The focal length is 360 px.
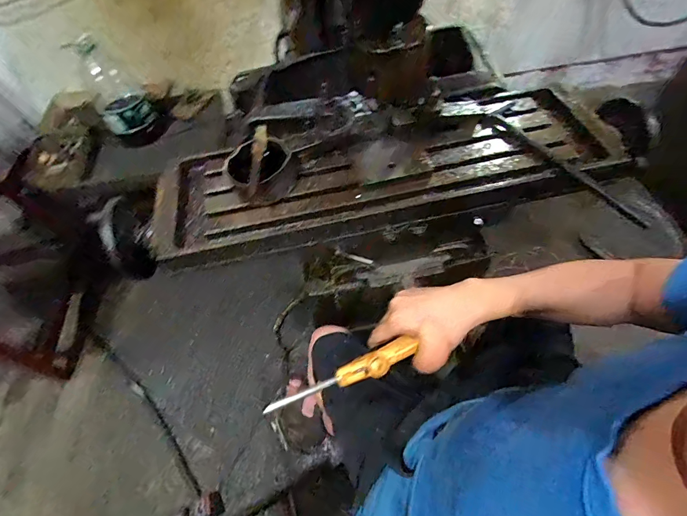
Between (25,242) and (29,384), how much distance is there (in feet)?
1.894

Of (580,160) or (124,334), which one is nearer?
(580,160)

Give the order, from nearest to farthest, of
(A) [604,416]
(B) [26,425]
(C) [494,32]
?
(A) [604,416] → (B) [26,425] → (C) [494,32]

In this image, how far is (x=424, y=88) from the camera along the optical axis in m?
0.623

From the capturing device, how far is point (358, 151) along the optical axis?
66.0cm

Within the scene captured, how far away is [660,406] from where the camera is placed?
20.0 cm

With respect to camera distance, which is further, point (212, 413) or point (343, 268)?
point (212, 413)

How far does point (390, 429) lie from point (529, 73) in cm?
215.1

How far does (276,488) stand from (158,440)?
439 millimetres

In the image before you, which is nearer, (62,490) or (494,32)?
(62,490)

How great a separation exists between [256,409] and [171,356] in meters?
0.400

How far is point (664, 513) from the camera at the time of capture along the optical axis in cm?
16.1

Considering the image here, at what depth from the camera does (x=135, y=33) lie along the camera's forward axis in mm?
1544

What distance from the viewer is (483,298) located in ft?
1.303

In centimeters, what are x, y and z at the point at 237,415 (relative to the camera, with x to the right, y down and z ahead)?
(-37.9, 56.0, 129.1)

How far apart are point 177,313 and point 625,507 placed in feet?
4.802

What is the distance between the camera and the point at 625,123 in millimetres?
683

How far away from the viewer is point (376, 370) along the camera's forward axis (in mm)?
355

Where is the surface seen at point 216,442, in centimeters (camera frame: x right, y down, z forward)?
(-43.7, 63.4, 124.6)

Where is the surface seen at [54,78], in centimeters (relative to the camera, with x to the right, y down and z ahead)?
(-124.9, -77.4, 156.5)

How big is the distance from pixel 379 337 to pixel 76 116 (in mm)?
1652

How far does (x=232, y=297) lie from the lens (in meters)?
1.435

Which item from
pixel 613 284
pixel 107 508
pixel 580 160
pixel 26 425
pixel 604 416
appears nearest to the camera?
pixel 604 416
